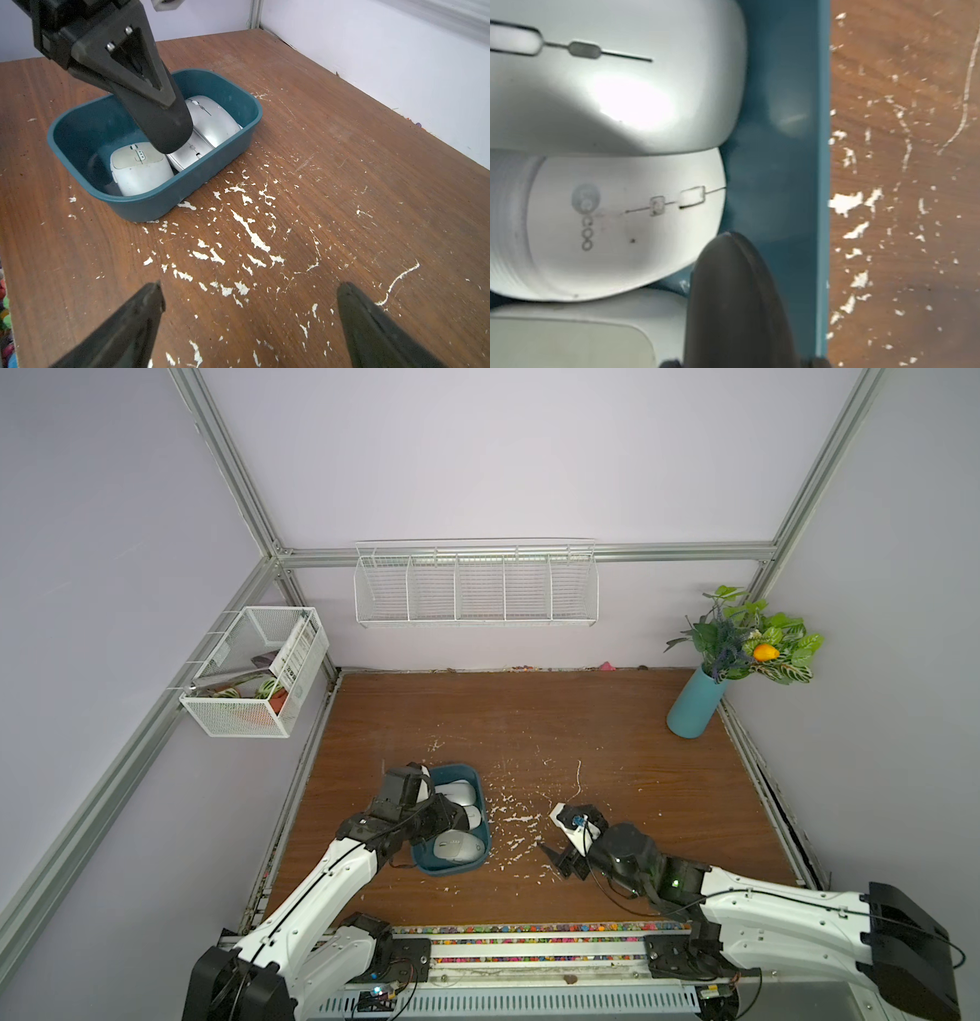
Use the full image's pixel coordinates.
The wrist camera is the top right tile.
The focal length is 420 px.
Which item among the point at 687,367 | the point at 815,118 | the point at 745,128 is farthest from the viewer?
the point at 745,128

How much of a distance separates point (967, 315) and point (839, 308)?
0.17m

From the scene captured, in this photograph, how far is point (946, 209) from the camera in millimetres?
336

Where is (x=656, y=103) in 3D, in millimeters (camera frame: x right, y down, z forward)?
(-24, -23, 127)

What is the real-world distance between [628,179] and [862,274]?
19.0 centimetres

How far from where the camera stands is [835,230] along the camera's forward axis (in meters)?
0.26

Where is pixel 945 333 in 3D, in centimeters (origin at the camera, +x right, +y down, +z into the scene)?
(17.1, 11.2, 35.6)

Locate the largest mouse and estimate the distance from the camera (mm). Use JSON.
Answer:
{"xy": [556, 44], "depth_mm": 110}

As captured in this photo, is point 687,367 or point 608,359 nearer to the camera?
point 687,367

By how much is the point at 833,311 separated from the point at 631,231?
16.5 cm

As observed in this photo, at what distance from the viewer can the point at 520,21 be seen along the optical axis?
0.343ft

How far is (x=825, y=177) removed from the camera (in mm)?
153

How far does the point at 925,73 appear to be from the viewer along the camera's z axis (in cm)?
29.8

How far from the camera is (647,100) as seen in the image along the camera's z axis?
0.12 meters

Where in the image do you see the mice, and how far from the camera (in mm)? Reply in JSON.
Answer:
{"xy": [582, 220], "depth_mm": 134}

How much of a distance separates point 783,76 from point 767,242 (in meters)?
0.06

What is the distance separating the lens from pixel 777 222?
0.556 ft

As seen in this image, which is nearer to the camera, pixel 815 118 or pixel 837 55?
pixel 815 118

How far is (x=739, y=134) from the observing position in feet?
0.59
